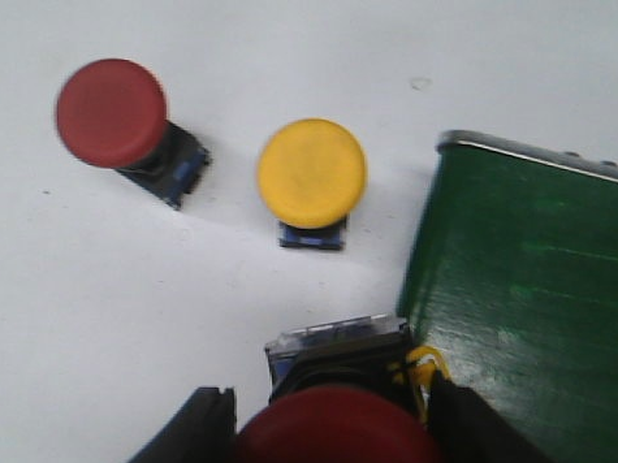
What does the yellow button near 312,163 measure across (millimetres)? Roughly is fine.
roughly 37 millimetres
